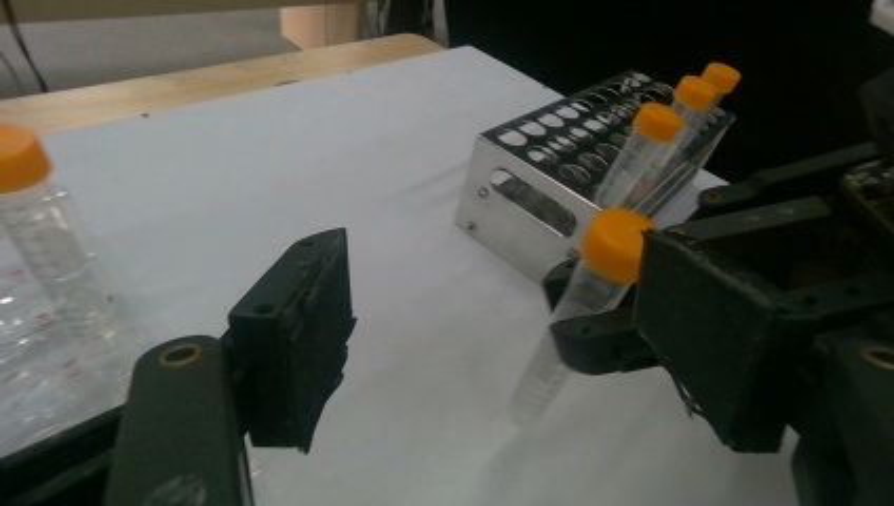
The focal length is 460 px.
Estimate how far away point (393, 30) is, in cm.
148.6
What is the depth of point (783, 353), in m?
0.065
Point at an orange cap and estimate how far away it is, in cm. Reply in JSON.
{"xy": [612, 237], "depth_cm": 12.6}
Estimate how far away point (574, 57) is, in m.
1.136
